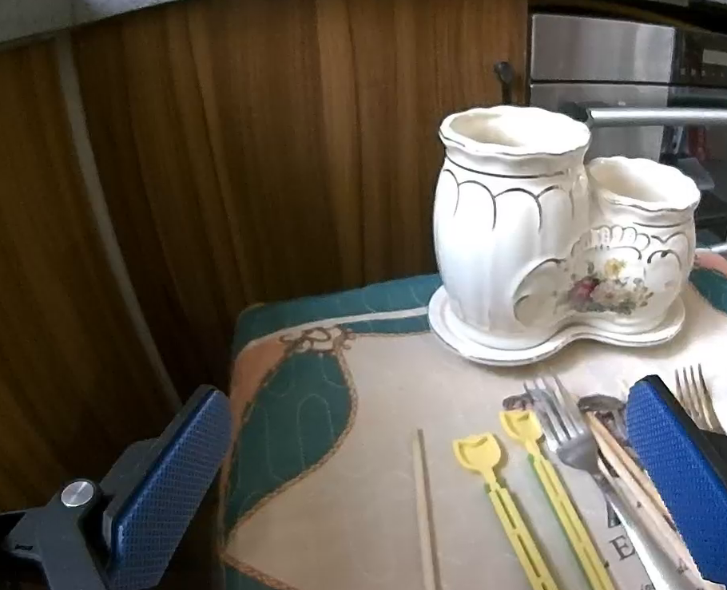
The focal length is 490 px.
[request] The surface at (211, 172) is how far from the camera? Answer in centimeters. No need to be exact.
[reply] That's 48 cm.
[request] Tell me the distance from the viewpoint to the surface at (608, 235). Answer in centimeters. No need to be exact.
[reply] Roughly 26 cm from the viewpoint.
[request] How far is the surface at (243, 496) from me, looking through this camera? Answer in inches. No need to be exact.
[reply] That's 10 in.
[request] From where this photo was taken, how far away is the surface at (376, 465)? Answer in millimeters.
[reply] I'd say 262 mm.
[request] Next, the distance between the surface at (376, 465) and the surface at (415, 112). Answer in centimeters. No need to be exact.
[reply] The distance is about 35 cm.
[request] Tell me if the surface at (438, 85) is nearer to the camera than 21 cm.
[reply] No.
